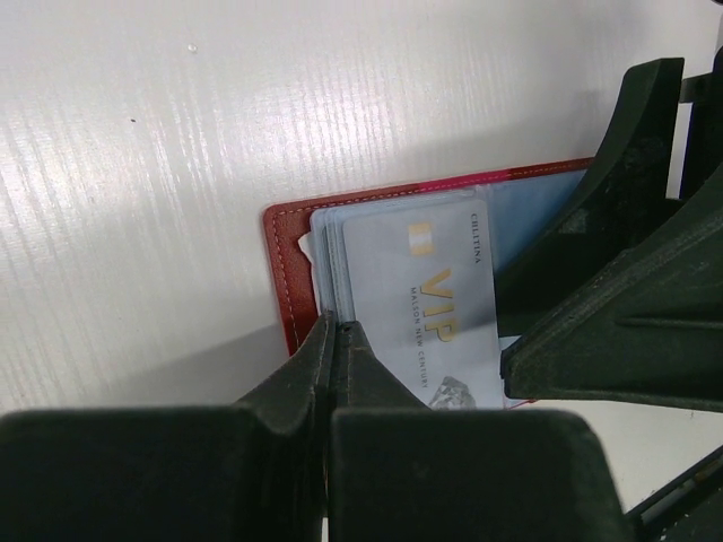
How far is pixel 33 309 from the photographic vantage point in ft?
0.392

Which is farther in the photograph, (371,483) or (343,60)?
(343,60)

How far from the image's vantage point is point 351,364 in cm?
10.2

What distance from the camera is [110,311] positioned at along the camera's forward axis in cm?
12.8

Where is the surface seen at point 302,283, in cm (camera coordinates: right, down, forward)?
(-2.1, 0.3, 15.0)

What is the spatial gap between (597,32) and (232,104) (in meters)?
0.169

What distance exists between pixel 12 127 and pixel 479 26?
0.520 feet

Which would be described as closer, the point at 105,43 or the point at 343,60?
the point at 105,43

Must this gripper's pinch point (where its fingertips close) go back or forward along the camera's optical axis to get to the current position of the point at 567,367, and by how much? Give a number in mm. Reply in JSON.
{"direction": "back", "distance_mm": 26}

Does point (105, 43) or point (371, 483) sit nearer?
point (371, 483)

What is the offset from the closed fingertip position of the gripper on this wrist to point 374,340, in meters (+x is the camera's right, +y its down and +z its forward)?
(0.010, 0.004, 0.007)

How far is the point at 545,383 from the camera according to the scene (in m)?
0.125

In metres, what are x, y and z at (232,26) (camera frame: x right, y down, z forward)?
(-0.040, -0.076, 0.133)

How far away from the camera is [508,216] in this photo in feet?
0.570

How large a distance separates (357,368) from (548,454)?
2.73 inches

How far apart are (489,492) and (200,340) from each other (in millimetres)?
125

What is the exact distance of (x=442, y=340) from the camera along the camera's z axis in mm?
164

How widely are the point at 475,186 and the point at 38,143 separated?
0.141m

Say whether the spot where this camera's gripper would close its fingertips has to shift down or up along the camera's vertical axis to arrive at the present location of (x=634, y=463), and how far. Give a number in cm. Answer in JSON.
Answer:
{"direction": "down", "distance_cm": 8.8}

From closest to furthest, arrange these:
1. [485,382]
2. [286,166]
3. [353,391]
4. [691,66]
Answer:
[353,391] < [286,166] < [485,382] < [691,66]

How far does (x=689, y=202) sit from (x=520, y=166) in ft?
0.255

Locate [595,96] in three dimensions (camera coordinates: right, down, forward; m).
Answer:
(0.106, -0.083, 0.201)

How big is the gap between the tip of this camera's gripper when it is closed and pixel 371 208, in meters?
0.043

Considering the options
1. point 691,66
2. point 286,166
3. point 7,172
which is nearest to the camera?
point 7,172

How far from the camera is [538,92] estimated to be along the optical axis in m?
0.187

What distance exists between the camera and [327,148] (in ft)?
0.492

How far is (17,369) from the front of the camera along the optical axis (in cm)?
12.0
